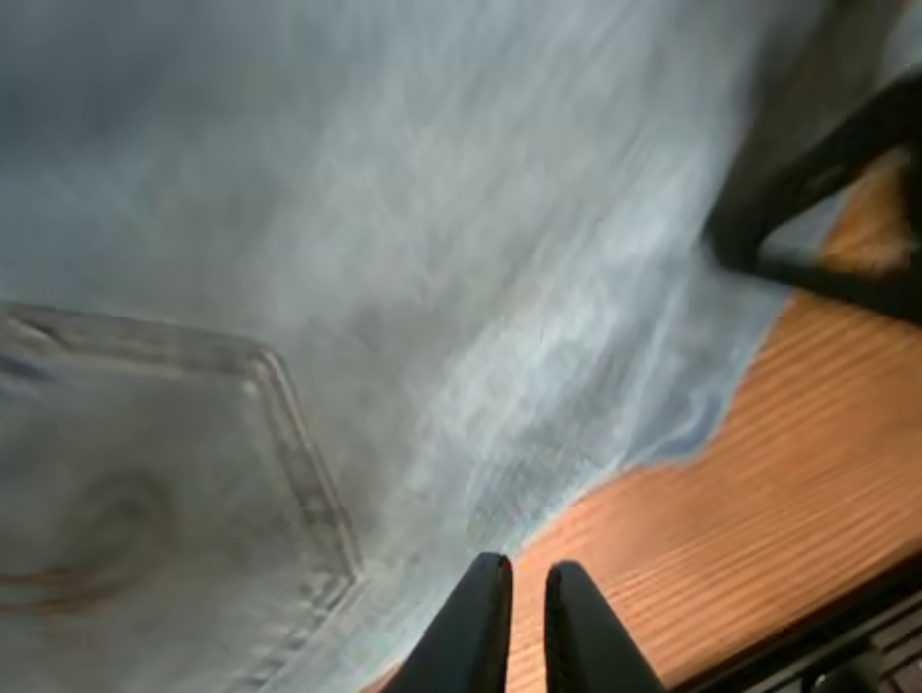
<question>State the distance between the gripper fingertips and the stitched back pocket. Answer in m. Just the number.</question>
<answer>0.16</answer>
